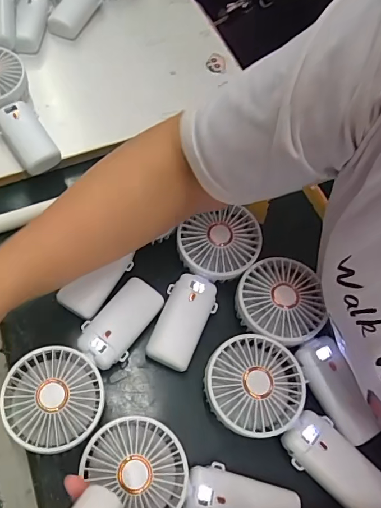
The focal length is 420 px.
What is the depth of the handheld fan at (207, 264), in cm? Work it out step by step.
Edges: (242, 206), (146, 356)
Physical span ≈ 18.7 cm
Span in the image = sqrt((242 - 146)^2 + (356 - 206)^2) = 178 px
Distance = focal length * physical span / span in the image = 420 * 18.7 / 178 = 44.1 cm
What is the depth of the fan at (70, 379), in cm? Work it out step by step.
Edges: (132, 277), (34, 453)
Physical span ≈ 19.2 cm
Span in the image = sqrt((132 - 34)^2 + (453 - 277)^2) = 201 px
Distance = focal length * physical span / span in the image = 420 * 19.2 / 201 = 40.1 cm
